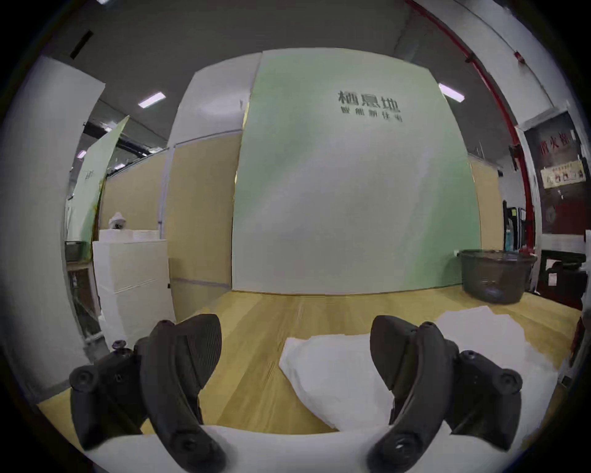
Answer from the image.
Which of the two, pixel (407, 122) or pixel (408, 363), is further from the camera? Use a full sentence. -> As for pixel (407, 122) and pixel (408, 363), the farther away is pixel (407, 122).
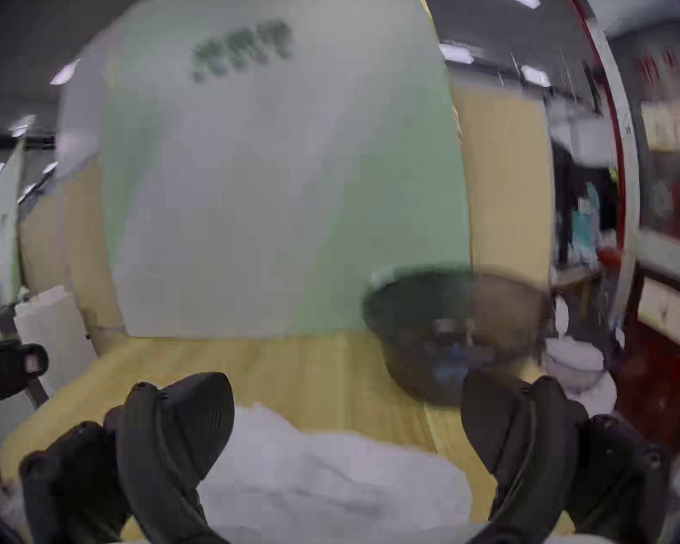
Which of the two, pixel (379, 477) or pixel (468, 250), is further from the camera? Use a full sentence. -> As for pixel (379, 477) and pixel (468, 250), the farther away is pixel (468, 250).
